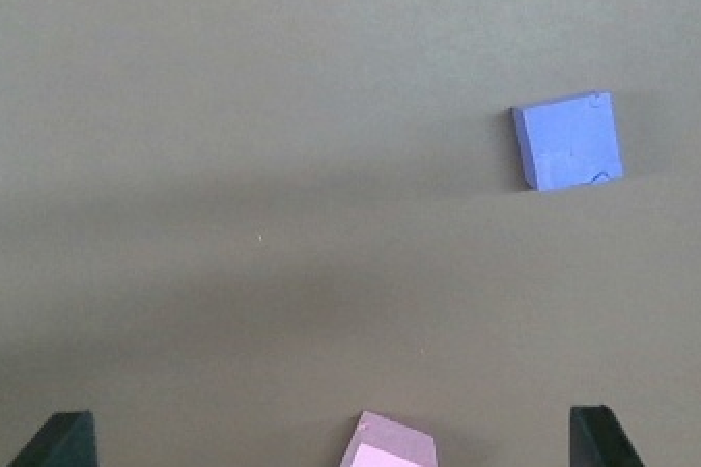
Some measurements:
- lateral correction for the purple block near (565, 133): right 5 in
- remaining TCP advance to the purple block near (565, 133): 15 in
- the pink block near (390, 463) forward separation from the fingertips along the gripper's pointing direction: 15 in
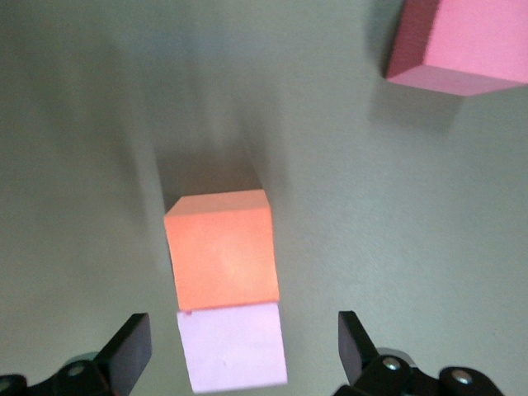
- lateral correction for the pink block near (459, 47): right 4 in
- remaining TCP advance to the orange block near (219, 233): 1 in
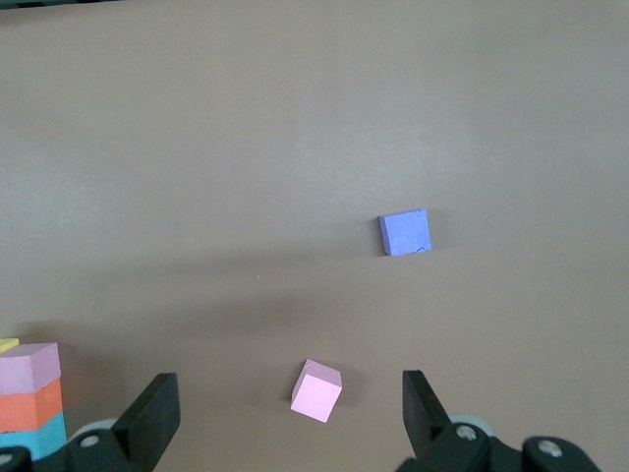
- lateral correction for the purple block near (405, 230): right 6 in
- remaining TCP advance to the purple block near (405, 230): 15 in
